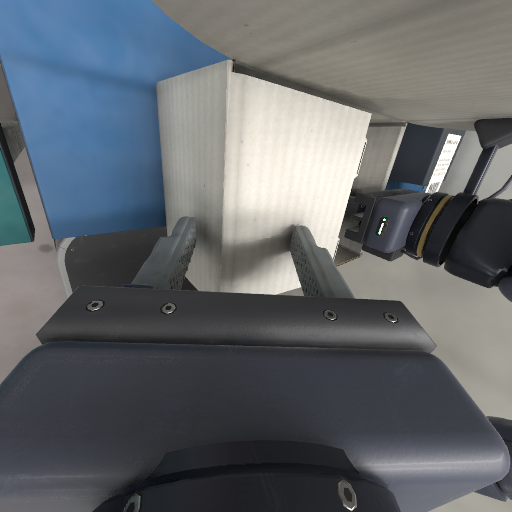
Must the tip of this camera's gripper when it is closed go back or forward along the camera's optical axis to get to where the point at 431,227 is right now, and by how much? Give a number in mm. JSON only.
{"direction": "forward", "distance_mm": 39}

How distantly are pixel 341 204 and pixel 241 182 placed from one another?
0.089m

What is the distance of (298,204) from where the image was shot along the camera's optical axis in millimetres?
158

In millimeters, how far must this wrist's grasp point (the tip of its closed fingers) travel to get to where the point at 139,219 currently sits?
104

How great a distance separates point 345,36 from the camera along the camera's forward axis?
7.6cm

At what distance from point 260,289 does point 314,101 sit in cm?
12.5

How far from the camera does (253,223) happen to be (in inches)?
5.76

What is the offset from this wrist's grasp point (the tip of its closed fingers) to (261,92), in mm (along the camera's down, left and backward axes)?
(-66, -11, 48)

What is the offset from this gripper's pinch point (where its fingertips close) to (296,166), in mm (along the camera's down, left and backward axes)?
(-40, -33, 19)

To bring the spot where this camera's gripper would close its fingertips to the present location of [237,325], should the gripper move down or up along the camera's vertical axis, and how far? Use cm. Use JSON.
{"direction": "down", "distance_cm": 3.6}

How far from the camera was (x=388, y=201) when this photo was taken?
0.663 feet

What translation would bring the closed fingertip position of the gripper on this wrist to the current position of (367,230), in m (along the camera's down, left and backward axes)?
(-0.009, -0.115, -0.059)

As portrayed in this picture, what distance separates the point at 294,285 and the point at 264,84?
5.44 inches

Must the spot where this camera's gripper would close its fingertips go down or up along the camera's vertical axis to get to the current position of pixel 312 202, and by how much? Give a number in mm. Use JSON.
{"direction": "up", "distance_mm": 22}

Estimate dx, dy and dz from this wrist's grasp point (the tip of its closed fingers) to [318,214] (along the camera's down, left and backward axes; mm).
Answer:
(-15, -54, -8)

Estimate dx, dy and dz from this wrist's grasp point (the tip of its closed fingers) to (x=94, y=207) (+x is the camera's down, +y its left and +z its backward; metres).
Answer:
(-0.022, 0.117, -0.016)

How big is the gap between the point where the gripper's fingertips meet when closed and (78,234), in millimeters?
131

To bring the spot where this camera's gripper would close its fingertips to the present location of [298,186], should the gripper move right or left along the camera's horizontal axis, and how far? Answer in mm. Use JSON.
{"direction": "right", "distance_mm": 36}

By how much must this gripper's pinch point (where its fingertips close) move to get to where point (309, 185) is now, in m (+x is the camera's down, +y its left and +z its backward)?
(-0.032, -0.044, 0.008)

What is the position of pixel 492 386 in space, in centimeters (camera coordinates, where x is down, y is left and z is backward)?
(40.5, -73.4, -71.5)
